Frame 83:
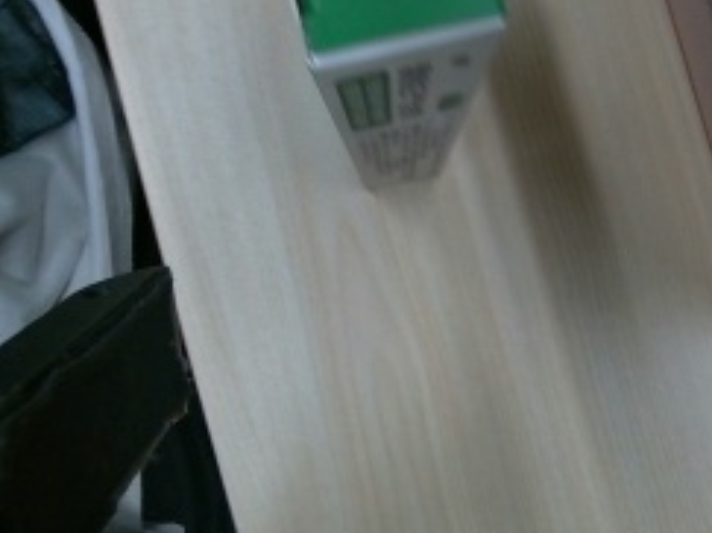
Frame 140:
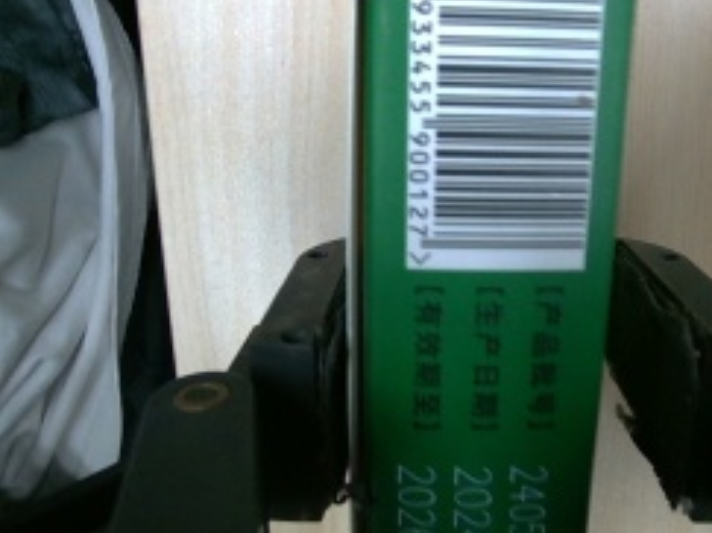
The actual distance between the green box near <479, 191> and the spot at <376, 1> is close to 0.9 in.
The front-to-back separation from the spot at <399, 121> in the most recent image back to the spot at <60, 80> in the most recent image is 7.2 in.
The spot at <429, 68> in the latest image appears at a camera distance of 2.6 in.
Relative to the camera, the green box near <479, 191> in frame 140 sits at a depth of 2.7 in.
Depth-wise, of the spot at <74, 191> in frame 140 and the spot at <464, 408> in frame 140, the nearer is the spot at <464, 408> in frame 140.
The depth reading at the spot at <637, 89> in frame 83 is 8.5 in.
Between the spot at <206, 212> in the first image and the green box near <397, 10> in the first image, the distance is 6.3 in.
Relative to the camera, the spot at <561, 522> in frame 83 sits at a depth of 8.7 in.
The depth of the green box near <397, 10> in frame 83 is 3.3 in.
